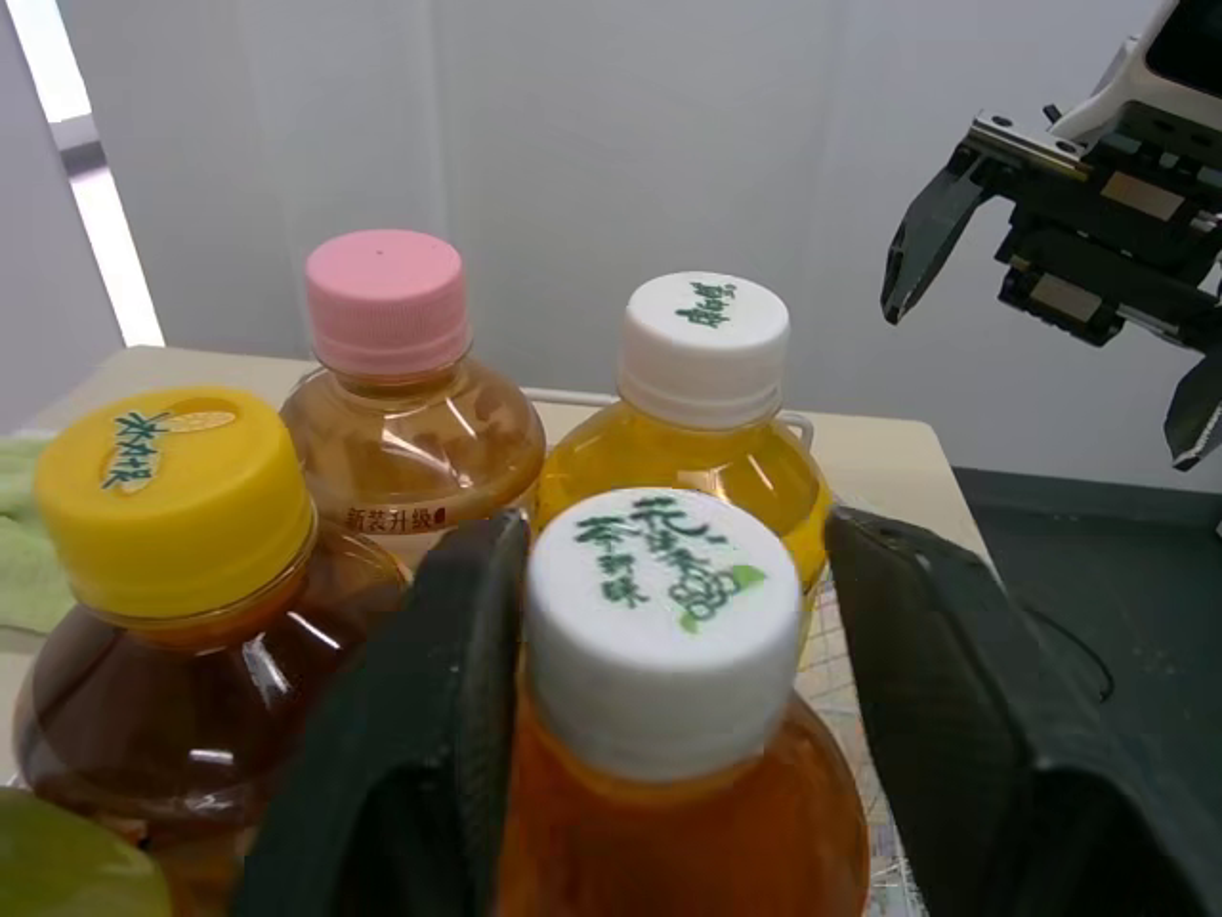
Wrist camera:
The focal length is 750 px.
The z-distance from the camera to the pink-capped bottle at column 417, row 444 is 15.0 centimeters.
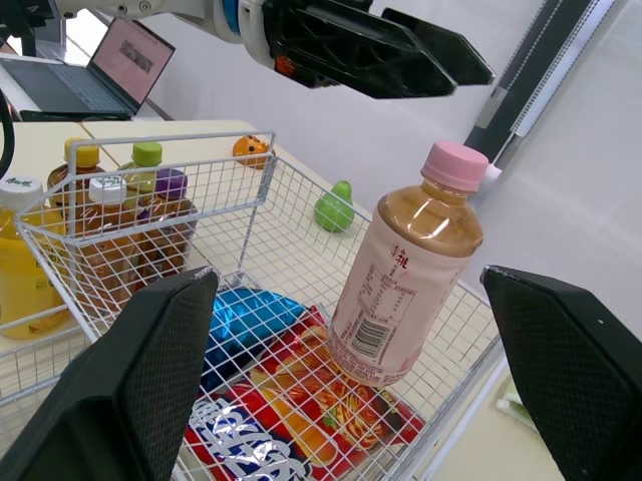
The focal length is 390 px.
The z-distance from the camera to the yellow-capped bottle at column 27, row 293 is 31.5 centimeters.
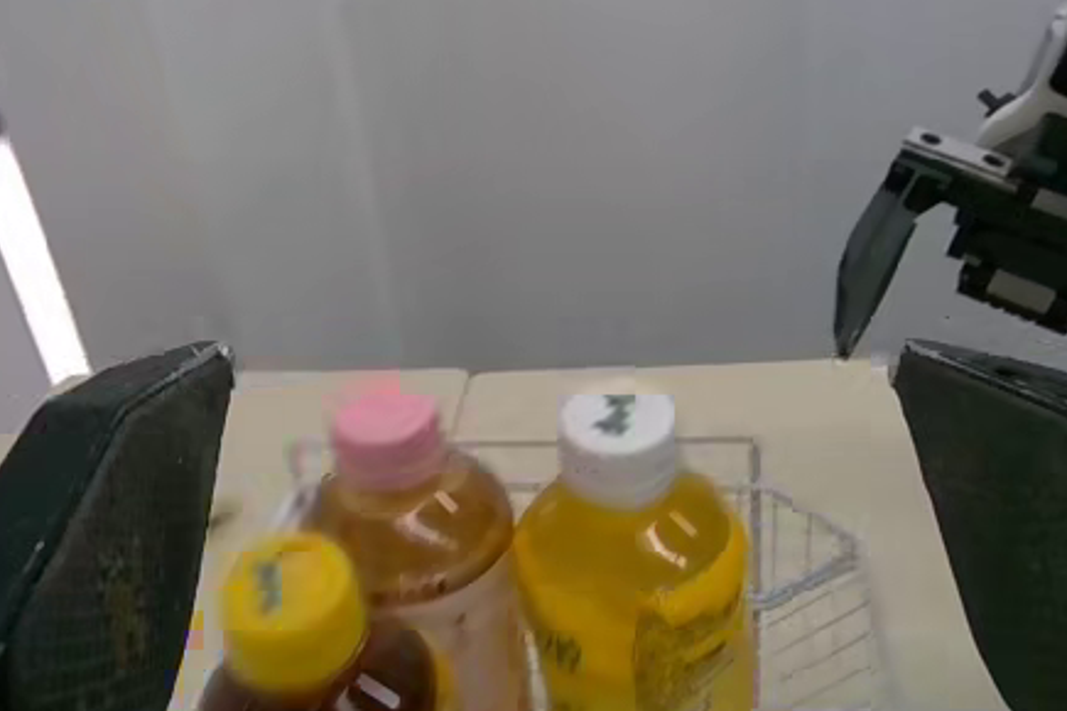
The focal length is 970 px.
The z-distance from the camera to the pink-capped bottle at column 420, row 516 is 26.4 centimeters.
